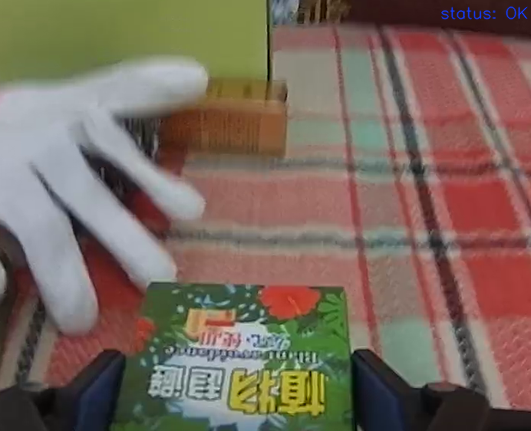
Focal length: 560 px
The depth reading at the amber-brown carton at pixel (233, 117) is 26.2cm.
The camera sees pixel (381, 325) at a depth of 20.0cm.
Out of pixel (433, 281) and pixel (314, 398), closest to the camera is pixel (314, 398).
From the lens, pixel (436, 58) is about 35.3cm away.
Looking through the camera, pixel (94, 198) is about 19.6cm away.
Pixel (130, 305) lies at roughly 20.2cm from the camera.
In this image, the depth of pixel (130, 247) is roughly 19.6cm.
